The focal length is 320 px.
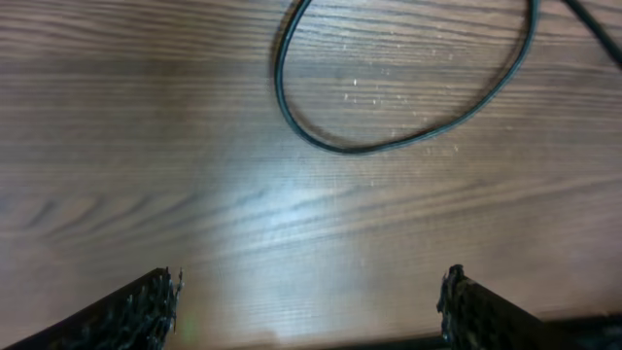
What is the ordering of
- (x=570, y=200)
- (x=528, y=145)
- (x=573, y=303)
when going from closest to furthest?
1. (x=528, y=145)
2. (x=570, y=200)
3. (x=573, y=303)

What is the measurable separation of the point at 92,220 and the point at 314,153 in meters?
0.17

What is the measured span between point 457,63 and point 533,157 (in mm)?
113

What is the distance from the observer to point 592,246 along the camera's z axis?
32.4 centimetres

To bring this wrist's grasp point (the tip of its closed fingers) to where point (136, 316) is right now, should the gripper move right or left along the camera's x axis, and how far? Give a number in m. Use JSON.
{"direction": "left", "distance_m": 0.042}

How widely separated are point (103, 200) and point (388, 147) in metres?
0.20

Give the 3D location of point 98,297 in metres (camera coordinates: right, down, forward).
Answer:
(-0.178, 0.101, 0.261)

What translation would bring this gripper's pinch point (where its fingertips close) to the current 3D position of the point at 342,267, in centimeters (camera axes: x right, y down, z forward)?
(2.9, 5.0, 19.0)

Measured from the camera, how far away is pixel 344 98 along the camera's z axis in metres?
0.21

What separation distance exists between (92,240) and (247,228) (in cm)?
11.4

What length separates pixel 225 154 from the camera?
0.706 feet

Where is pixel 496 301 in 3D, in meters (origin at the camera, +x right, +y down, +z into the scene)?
(0.043, 0.030, 0.073)

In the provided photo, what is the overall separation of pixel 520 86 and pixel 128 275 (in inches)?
13.06

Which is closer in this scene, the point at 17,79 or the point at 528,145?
the point at 17,79

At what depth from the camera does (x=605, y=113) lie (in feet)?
0.80

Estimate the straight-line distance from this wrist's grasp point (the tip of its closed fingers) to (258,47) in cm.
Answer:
14.4

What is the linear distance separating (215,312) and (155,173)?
0.493ft

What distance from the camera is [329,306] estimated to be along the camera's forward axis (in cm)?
31.0

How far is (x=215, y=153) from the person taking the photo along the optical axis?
21.4 cm

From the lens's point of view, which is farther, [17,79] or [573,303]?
[573,303]

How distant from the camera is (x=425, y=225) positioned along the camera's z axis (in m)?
0.28

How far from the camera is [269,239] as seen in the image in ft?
0.84

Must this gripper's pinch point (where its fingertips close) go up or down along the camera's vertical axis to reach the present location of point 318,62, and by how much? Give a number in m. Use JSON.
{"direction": "up", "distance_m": 0.103}

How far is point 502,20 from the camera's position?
0.20 metres

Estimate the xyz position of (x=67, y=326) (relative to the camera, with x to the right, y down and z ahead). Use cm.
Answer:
(-4.8, 2.9, 6.1)

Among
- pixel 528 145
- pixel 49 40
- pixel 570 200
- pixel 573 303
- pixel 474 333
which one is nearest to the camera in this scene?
pixel 474 333

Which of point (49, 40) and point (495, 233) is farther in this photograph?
point (495, 233)
